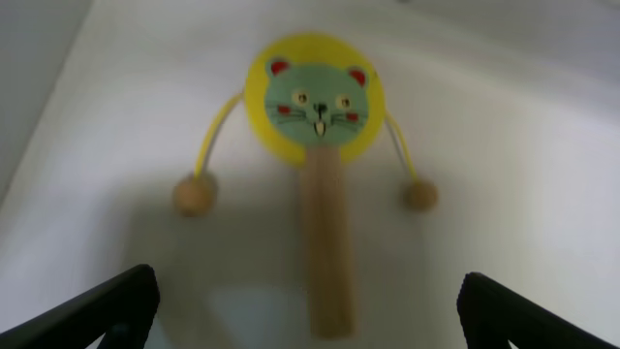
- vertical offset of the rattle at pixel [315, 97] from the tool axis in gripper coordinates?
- 1.7 in up
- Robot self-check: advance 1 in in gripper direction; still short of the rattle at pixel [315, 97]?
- yes
